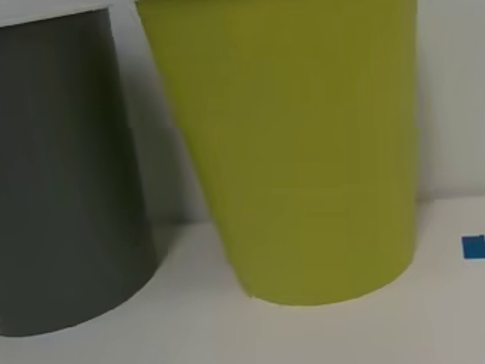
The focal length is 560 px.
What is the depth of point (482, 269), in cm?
43.2
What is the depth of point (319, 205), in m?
0.386
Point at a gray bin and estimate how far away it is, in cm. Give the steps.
Location: (63, 208)
Edge pixels: (21, 24), (74, 324)
Span in the image = sqrt((74 - 21)**2 + (324 - 24)**2) = 305 px
Physical span ~ 22.9 cm
Distance = focal length * physical span / span in the image = 560 * 22.9 / 305 = 42.0 cm
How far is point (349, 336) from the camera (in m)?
0.381
